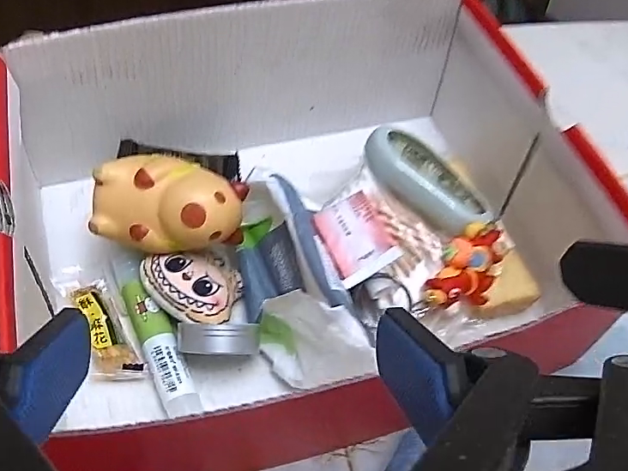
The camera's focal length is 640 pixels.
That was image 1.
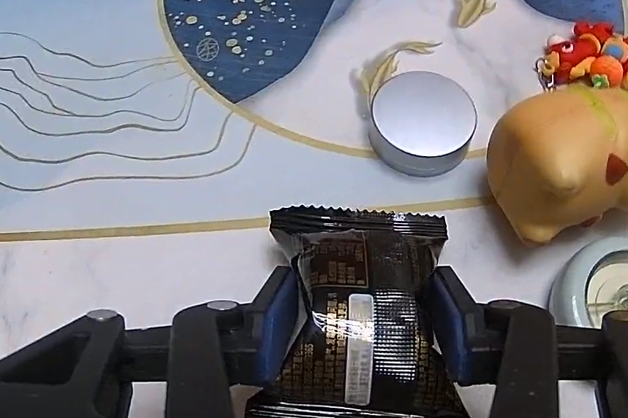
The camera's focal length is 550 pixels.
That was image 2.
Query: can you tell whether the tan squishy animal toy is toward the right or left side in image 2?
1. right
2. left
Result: 1. right
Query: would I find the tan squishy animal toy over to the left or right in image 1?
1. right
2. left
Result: 2. left
